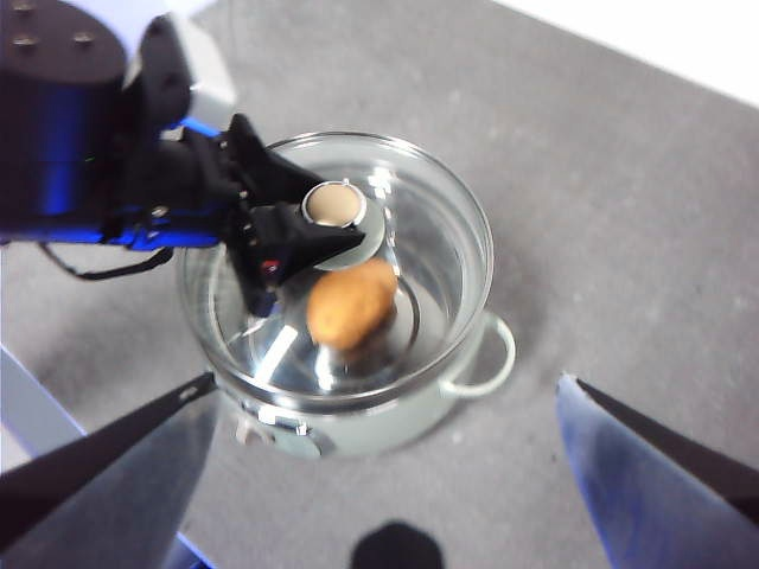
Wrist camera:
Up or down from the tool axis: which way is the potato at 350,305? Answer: It's down in the gripper's frame.
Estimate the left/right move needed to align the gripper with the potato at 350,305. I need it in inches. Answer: Just about 1.3in to the left.
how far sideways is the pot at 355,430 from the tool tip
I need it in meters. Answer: Approximately 0.025m to the left.
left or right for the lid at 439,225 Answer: I'd say right.
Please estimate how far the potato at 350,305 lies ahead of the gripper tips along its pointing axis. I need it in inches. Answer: About 11.8in.
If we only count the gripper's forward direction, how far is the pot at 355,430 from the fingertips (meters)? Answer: I'd say 0.221m.
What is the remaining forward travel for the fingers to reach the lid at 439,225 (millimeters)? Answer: 334mm in the pointing direction.
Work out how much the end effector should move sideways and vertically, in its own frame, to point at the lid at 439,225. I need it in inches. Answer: Move the gripper 1.8in to the right and 1.9in down.
